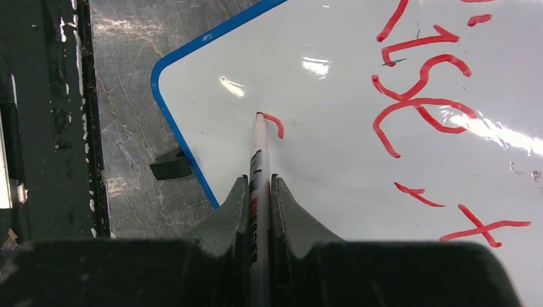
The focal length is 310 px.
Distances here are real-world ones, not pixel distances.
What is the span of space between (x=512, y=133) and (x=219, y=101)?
0.506 feet

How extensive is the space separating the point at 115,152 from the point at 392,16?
19.6 cm

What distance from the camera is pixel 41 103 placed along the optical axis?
0.652 ft

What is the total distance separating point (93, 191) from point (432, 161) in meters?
0.221

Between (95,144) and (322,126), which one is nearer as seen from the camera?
(322,126)

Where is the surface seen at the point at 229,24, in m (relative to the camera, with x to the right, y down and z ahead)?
(-0.023, -0.071, 0.166)

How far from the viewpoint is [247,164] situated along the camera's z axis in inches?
7.89

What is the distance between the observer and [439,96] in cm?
15.0

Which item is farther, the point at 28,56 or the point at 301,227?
the point at 28,56

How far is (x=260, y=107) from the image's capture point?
0.592ft

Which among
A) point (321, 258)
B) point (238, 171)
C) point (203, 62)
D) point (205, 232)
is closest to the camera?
point (321, 258)

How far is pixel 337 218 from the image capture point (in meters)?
0.196

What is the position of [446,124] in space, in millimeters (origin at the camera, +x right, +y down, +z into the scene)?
(88, -15, 154)

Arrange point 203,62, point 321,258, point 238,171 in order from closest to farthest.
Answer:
point 321,258, point 203,62, point 238,171

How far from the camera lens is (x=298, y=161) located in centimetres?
18.8

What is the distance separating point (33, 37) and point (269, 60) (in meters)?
0.156

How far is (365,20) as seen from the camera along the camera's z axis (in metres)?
0.146

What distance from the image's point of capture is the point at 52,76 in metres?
0.199

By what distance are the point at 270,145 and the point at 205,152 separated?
48 mm

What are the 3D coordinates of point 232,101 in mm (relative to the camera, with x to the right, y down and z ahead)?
(-23, -32, 185)

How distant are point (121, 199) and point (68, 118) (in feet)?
0.221

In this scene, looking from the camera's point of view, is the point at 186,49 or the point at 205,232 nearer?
the point at 205,232

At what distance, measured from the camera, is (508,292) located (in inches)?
1.23
